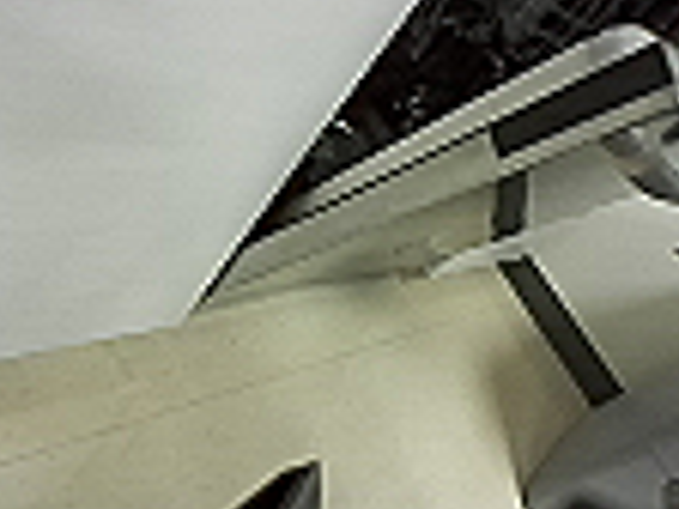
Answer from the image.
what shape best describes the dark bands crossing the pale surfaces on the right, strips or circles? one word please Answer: strips
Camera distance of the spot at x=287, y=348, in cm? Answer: The scene depth at the spot at x=287, y=348 is 108.5 cm.
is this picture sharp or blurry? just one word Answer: blurry
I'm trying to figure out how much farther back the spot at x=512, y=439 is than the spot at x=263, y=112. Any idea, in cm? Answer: Taking the spot at x=263, y=112 as the reference, the spot at x=512, y=439 is farther away by 73.3 cm.
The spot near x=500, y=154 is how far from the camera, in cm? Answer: Seen from the camera, the spot near x=500, y=154 lies at a depth of 47.8 cm.
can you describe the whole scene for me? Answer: a big plain whitish panel fills the upper left, above a beige surface with a faint line running across it. on the right there are pale ledge-like edges crossed by dark strips, with a dark cluttered area behind them at the top and something gray in the lower corner. it's hard to tell exactly what the objects are.
